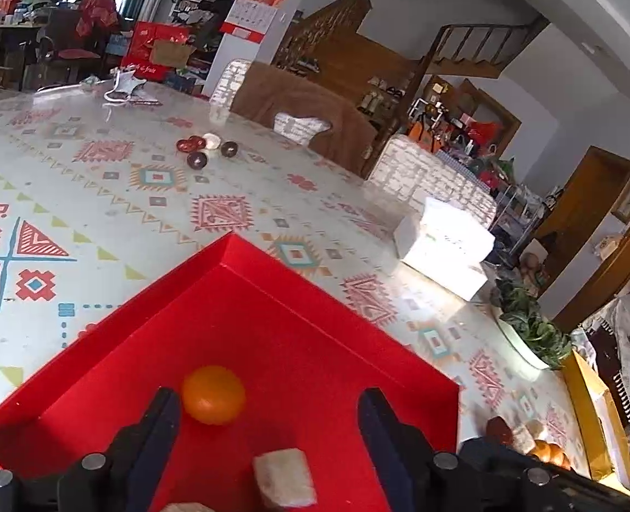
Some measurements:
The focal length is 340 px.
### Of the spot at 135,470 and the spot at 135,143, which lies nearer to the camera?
That's the spot at 135,470.

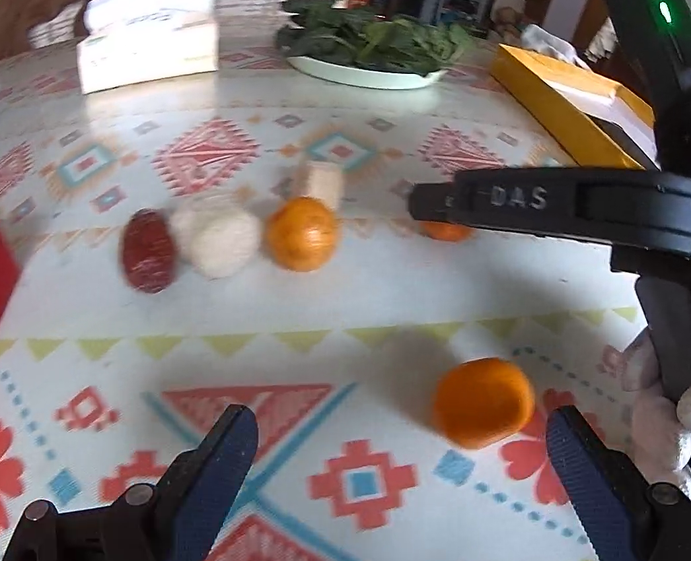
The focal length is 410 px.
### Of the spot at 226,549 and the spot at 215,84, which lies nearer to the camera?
That's the spot at 226,549.

